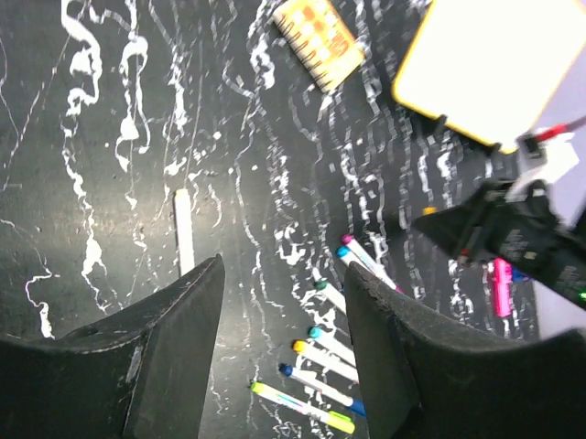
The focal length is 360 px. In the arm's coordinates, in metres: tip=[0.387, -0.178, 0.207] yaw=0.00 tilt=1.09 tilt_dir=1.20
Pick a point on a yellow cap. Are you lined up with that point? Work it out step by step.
Yellow cap: pixel (339, 421)
Spot straight below the gripper: (160, 262)
Gap right in the image ~ 0.194 m
Gap up in the image ~ -0.175 m
Image right, in the arm's axes = (cos(yaw), sin(yaw)) = (cos(0.00), sin(0.00)) = (1.000, 0.000)
Image up, in the arm's axes = (-sin(yaw), cos(yaw)) = (0.000, 1.000)
Move = gap right * image right + gap up * image up = 0.194 * (1.000, 0.000) + (-0.175) * (0.000, 1.000) = (0.194, -0.175) m
Target = tip + move = (0.387, -0.178) + (0.194, -0.175) = (0.581, -0.353) m
Distance to move = sqrt(0.194**2 + (-0.175)**2) = 0.261 m
Lined up (within 0.02 m)? 0.261 >= 0.02, so no
